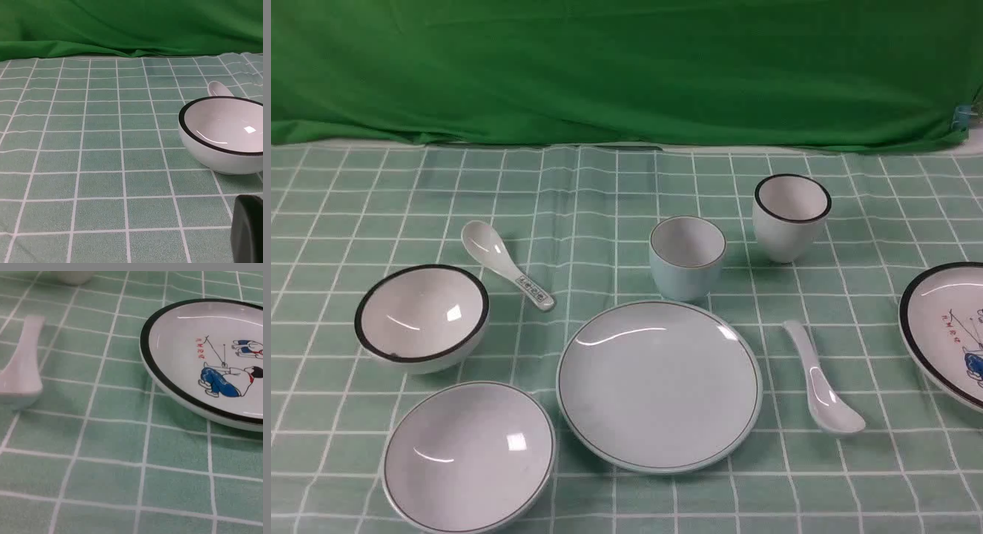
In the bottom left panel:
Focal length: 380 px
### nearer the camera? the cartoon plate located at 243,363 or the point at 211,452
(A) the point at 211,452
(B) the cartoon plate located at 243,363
(A) the point at 211,452

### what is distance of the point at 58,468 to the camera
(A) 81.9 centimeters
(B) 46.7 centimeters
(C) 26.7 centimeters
(C) 26.7 centimeters

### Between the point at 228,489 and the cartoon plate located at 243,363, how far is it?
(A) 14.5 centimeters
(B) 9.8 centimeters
(A) 14.5 centimeters

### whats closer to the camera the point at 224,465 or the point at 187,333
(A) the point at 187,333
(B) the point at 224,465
(B) the point at 224,465

